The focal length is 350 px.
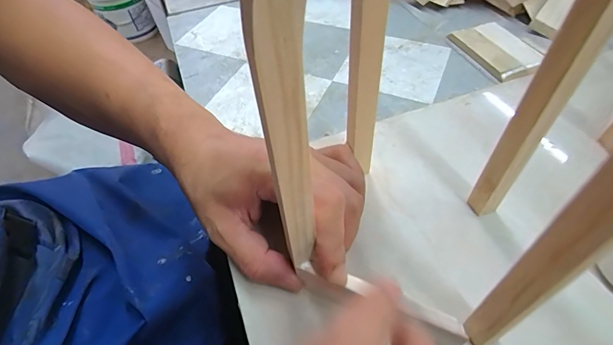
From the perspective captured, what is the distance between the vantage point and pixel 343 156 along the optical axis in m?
0.25

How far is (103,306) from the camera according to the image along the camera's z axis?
317 mm

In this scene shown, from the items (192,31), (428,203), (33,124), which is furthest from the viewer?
(33,124)

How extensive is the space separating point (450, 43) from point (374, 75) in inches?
9.47

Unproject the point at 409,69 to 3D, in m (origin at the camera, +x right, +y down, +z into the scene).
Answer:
(0.112, -0.113, 0.384)

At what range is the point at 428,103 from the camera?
346mm

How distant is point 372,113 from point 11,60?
0.29 m

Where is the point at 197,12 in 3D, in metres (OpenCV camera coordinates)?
(-0.151, -0.221, 0.484)

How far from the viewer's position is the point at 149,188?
448 millimetres

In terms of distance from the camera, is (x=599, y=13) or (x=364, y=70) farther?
(x=364, y=70)

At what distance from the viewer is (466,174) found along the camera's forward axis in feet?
0.93

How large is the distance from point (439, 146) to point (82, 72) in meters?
0.29

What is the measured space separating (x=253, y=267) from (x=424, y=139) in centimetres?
18.9

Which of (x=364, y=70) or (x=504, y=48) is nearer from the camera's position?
(x=364, y=70)

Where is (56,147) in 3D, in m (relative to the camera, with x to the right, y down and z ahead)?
(-0.521, -0.051, 0.730)

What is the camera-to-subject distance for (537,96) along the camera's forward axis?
186 mm

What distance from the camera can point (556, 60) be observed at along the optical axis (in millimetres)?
171

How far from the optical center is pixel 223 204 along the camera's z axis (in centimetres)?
22.3

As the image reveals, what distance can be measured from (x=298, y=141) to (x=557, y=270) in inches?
4.12

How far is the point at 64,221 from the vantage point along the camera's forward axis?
0.36m

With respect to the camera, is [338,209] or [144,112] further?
[144,112]

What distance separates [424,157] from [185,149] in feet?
0.63

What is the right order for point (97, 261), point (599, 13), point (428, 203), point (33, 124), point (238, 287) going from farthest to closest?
1. point (33, 124)
2. point (97, 261)
3. point (428, 203)
4. point (238, 287)
5. point (599, 13)
